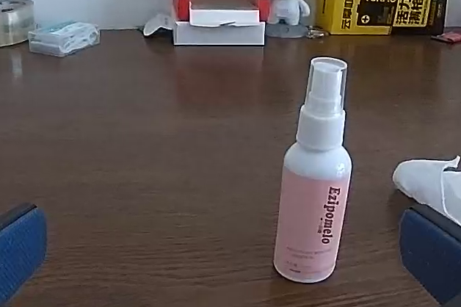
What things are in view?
spray bottle, tape roll, boxes, white figurine, crumpled white item, table
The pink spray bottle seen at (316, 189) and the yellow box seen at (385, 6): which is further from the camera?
the yellow box
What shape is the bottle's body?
It is a cylinder with rounded shoulders.
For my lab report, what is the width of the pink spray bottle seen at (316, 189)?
roughly 34 mm
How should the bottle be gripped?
gently around its body, keeping it upright
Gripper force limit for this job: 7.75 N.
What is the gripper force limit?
The gripper force limit is 7.75 N.
